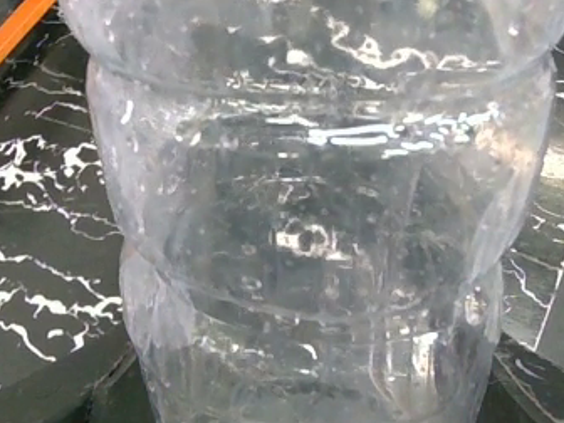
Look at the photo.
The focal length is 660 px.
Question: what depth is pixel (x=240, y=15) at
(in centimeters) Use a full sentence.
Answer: Pixel (x=240, y=15) is at a depth of 7.4cm.

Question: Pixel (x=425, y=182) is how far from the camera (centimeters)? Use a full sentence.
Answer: The camera is separated from pixel (x=425, y=182) by 8.1cm.

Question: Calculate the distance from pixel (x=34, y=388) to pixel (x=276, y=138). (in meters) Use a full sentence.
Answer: The distance of pixel (x=34, y=388) from pixel (x=276, y=138) is about 0.044m.

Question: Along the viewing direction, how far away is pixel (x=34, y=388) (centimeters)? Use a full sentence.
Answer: From where the picture was taken, pixel (x=34, y=388) is about 8.5cm away.

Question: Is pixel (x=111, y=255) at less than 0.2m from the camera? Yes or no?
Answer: No

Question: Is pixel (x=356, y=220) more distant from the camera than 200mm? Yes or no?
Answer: No

